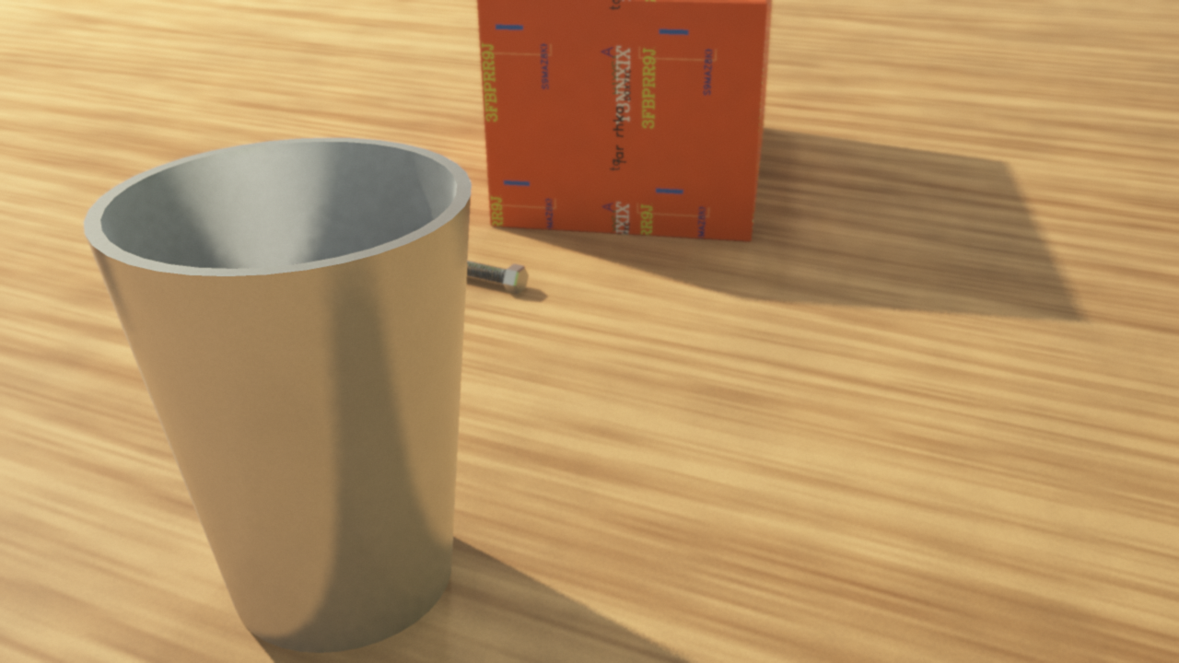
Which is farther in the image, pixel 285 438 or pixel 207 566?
pixel 207 566

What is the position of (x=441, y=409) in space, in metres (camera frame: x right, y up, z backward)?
(-0.031, -0.016, -0.221)

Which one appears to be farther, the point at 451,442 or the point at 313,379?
the point at 451,442

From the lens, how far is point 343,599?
0.745ft

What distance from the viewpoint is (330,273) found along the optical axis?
183 millimetres

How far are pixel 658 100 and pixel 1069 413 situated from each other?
0.618 feet

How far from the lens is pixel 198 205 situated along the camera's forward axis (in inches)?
9.25

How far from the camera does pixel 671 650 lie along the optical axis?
0.23 metres

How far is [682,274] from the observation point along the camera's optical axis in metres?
0.41

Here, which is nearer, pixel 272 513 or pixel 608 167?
pixel 272 513

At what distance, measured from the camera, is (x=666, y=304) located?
384 mm

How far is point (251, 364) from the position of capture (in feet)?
0.62

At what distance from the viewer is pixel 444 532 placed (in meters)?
0.24

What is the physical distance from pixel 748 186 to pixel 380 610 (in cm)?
24.7

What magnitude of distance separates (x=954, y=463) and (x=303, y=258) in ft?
0.60

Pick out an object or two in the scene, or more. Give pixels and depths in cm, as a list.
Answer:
- bolt [500, 275]: 39.3 cm

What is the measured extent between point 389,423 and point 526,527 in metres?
0.08

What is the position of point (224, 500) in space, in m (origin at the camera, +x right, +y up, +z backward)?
(-0.074, -0.034, -0.213)
